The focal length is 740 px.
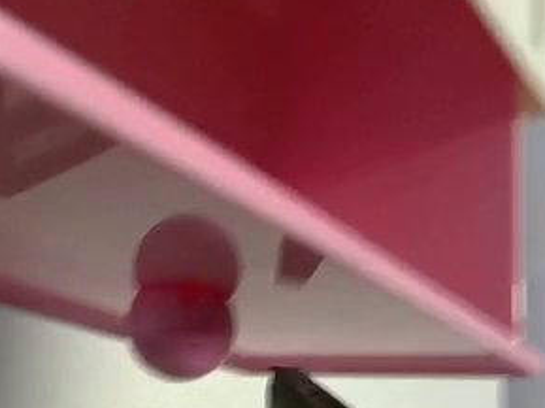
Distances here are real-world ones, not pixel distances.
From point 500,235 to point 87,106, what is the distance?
0.454 ft

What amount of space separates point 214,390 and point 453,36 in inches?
7.66

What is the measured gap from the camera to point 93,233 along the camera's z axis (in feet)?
0.317

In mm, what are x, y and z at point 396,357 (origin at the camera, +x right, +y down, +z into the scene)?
(28, 35, 171)

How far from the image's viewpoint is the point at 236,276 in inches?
4.45

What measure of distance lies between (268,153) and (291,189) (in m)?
0.014

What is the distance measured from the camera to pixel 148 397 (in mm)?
291

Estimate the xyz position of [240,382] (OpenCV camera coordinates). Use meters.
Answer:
(-0.015, 0.085, 0.349)

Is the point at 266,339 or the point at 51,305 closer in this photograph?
the point at 51,305

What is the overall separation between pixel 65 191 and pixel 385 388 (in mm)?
432

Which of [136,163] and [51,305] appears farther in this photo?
[51,305]

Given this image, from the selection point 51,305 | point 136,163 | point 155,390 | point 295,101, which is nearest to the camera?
point 136,163

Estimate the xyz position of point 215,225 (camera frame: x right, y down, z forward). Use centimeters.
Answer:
(-0.7, 0.3, 8.9)

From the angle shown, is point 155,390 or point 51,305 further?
point 155,390

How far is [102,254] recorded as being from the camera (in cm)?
10.6

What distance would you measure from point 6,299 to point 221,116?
0.287ft

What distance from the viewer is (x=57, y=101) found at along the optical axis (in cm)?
6.0

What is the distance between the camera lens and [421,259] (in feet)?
0.617

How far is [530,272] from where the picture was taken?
77.0 cm

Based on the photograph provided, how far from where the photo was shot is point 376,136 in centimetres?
20.4

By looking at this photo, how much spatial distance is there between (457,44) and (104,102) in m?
0.146

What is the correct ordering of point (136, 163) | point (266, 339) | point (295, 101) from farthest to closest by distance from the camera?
1. point (295, 101)
2. point (266, 339)
3. point (136, 163)

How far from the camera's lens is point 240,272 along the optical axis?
11.0cm
